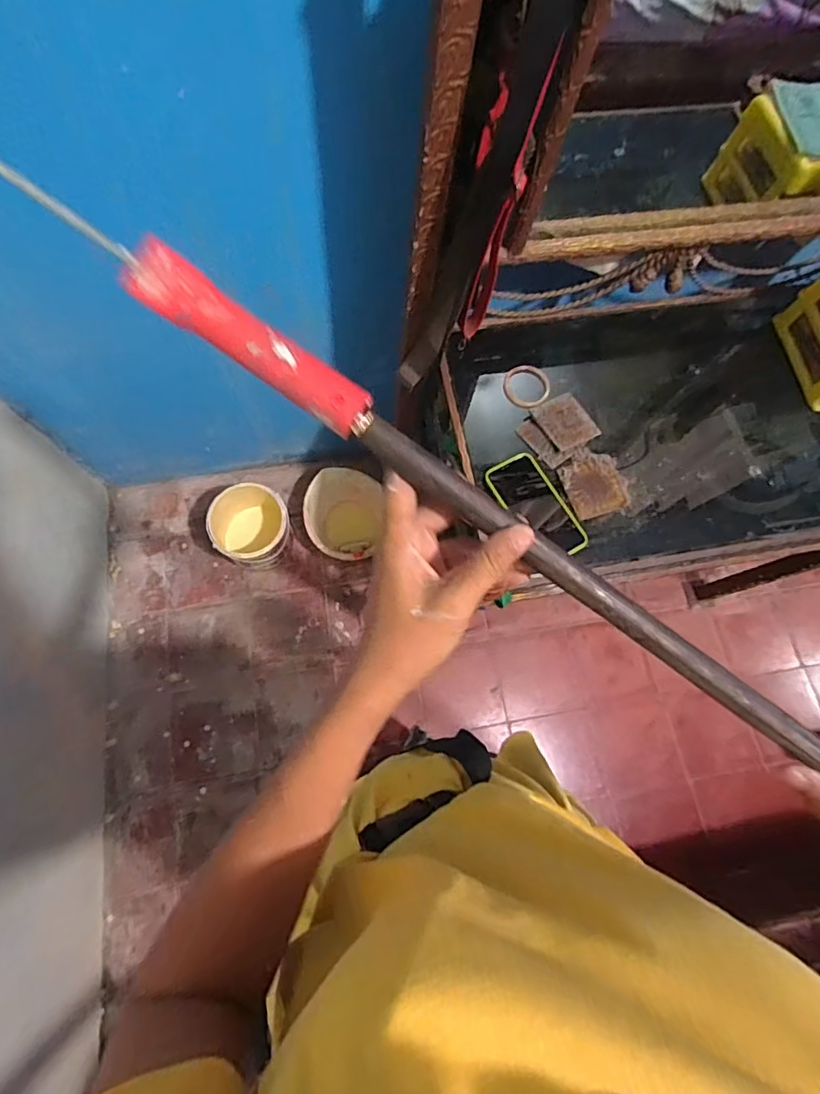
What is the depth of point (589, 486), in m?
0.76
